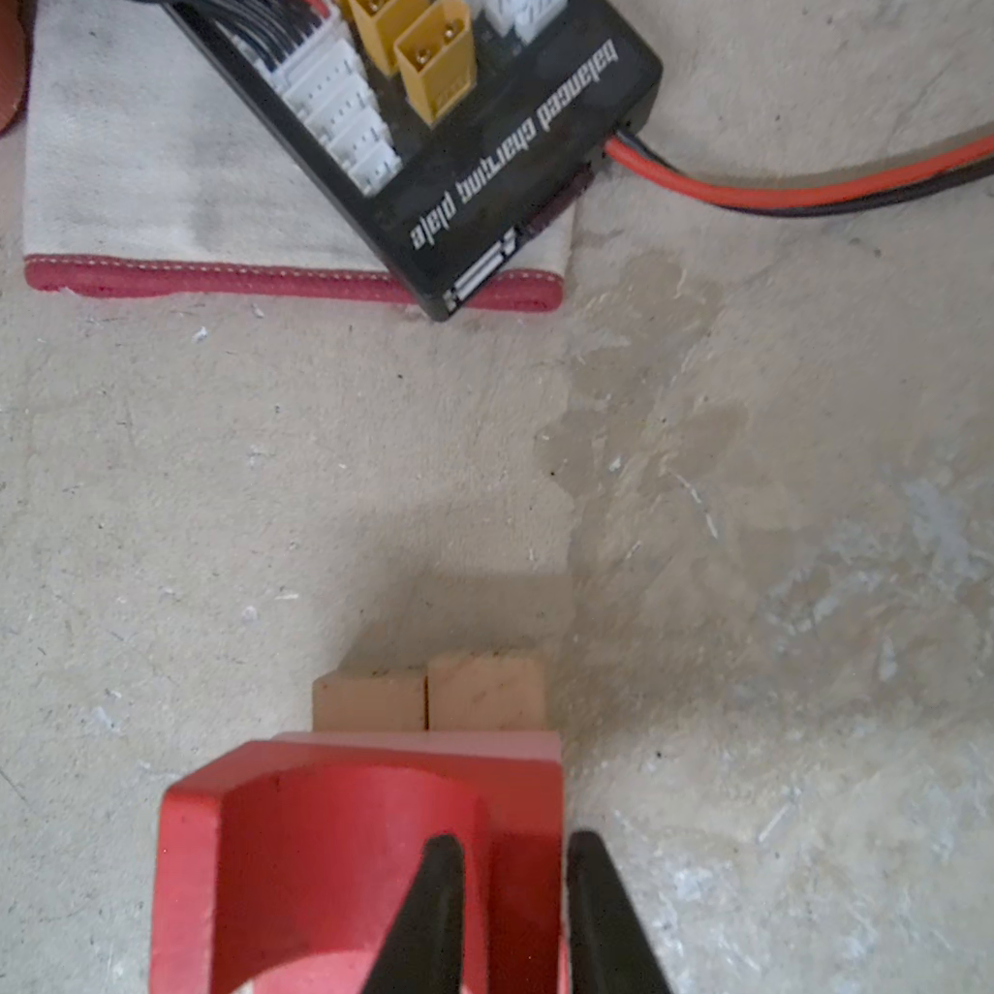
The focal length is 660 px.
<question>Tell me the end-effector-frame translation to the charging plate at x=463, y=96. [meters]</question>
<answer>left by 0.01, up by 0.10, forward by 0.10</answer>
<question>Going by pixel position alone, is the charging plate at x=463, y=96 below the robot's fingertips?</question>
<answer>no</answer>
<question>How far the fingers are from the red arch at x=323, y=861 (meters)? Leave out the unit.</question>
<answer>0.03</answer>
